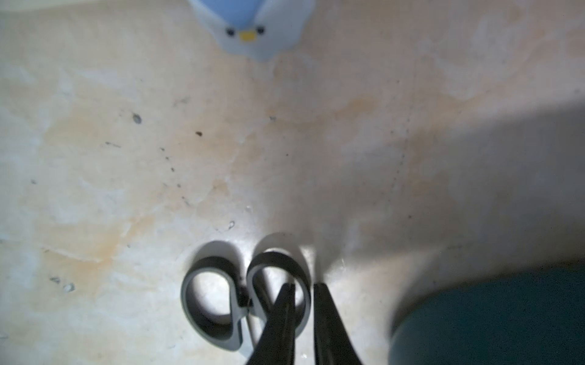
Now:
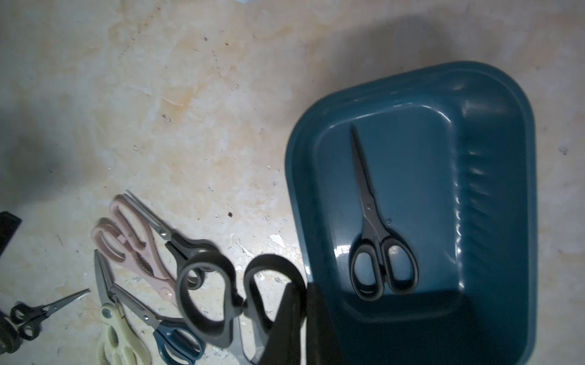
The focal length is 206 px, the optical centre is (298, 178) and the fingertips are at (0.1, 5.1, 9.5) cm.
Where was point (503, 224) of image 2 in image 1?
out of view
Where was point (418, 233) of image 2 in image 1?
out of view
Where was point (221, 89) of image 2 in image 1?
[192, 227]
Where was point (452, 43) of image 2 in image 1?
out of view
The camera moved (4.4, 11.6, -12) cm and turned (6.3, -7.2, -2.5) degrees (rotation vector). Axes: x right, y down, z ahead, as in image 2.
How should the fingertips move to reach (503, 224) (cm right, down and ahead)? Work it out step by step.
In image 1: out of view, so can't triangulate
Depth ~ 16.1 cm
Right of the camera ~ 16.1 cm
Down from the camera ~ 3.3 cm
From the fingertips = (right, down, depth) - fingertips = (16.1, 3.3, 16.1) - (0.1, 5.1, 9.5) = (16.0, -1.8, 6.6) cm
Between the fingers? no
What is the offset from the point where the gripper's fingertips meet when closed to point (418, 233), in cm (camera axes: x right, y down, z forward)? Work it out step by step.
In image 1: out of view, so can't triangulate
Depth ~ 21.2 cm
Right of the camera ~ 12.3 cm
Down from the camera ~ 5.3 cm
From the fingertips = (right, down, depth) - fingertips = (12.3, 5.3, 21.2) - (0.1, 5.1, 9.5) = (12.2, 0.2, 11.7) cm
Between the fingers? no
